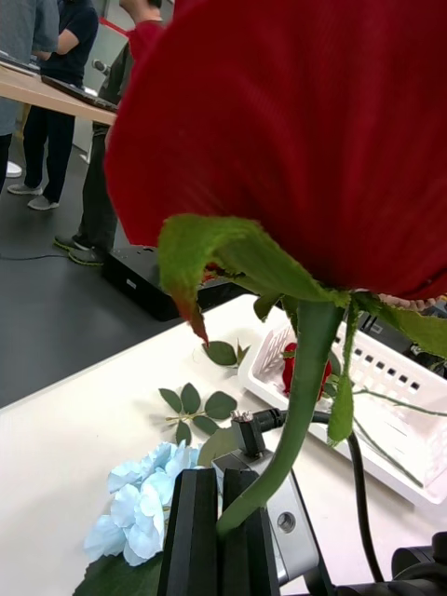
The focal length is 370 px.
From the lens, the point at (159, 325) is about 2.13 m away.
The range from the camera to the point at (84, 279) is 2.27 m.
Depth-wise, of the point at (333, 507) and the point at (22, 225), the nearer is the point at (333, 507).
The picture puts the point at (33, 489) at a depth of 0.37 m.
